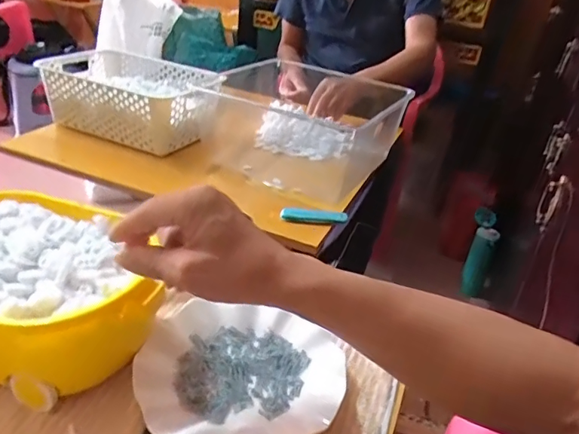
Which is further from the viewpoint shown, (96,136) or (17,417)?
(96,136)

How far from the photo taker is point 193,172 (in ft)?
2.810

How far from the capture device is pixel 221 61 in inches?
59.73

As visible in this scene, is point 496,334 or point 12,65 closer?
point 496,334

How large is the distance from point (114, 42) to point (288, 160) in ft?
2.978

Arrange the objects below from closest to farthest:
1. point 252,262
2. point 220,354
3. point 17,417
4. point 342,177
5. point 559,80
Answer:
point 252,262 < point 17,417 < point 220,354 < point 342,177 < point 559,80

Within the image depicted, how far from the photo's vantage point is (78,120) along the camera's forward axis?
3.038 ft

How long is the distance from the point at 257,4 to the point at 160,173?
45.60 inches

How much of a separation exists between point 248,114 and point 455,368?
770 mm

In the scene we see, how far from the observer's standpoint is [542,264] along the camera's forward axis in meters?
1.245

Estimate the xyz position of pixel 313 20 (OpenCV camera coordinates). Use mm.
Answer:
(67, -557, 1377)

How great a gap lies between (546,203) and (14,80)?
2.061 metres

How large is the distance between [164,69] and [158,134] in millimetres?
215

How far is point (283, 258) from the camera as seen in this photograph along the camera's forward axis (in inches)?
13.51

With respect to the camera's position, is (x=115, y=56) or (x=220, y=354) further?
(x=115, y=56)

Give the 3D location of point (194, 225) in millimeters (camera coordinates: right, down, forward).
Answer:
(-65, 6, 334)

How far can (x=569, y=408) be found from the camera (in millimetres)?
336

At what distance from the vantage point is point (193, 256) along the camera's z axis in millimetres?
329

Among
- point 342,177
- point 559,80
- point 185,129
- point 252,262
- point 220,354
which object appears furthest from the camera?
point 559,80

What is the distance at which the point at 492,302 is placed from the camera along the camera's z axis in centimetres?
147.9

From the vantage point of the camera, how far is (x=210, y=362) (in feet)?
1.490

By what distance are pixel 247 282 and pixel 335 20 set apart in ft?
3.722

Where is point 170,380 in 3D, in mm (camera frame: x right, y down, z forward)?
(-106, 146, 433)
